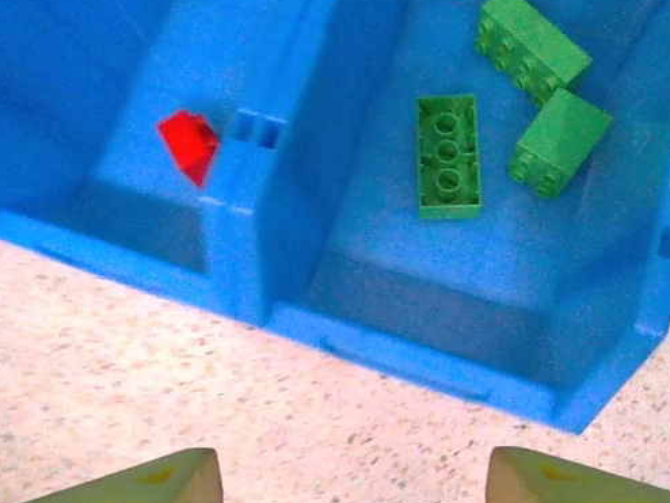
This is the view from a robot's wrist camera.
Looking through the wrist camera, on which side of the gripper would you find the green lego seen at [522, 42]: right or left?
right
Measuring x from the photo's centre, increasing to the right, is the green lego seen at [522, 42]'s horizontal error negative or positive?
positive
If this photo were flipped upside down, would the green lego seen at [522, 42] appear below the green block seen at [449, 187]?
yes
